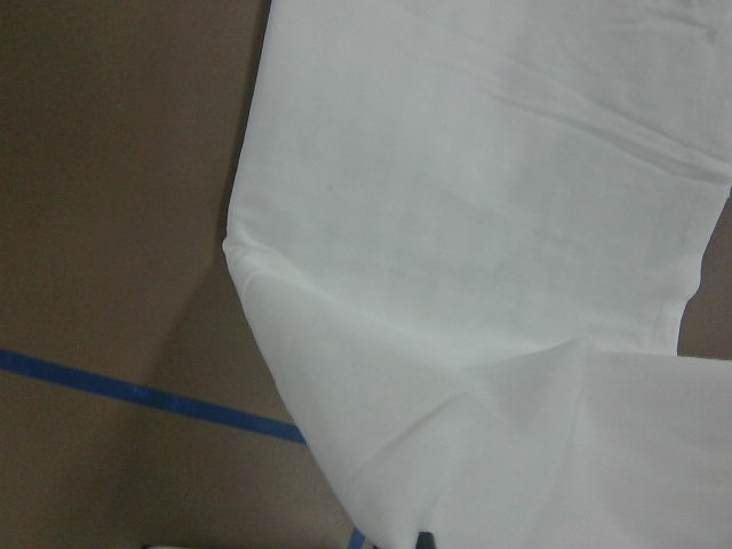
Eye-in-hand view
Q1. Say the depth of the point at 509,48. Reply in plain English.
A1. 12.3 inches, roughly.

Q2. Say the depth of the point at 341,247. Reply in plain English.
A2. 11.8 inches, roughly.

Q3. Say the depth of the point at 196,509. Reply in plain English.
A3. 12.1 inches, roughly.

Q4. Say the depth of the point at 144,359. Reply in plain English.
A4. 11.2 inches, roughly.

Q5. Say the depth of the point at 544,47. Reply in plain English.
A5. 12.6 inches, roughly.

